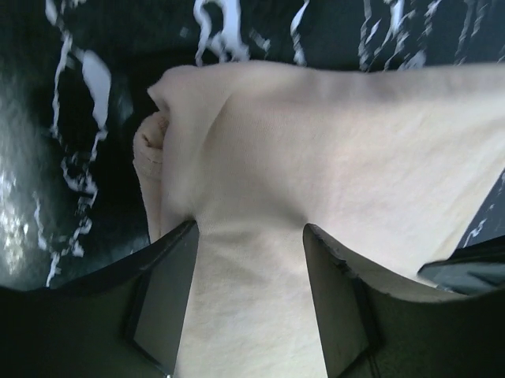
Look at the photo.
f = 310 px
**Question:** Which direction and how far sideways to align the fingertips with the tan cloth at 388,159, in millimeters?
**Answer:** 81 millimeters right

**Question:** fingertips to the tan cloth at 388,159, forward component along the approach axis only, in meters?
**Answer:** 0.049 meters

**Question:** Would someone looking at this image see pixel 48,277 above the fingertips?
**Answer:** no

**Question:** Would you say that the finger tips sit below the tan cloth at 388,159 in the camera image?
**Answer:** yes

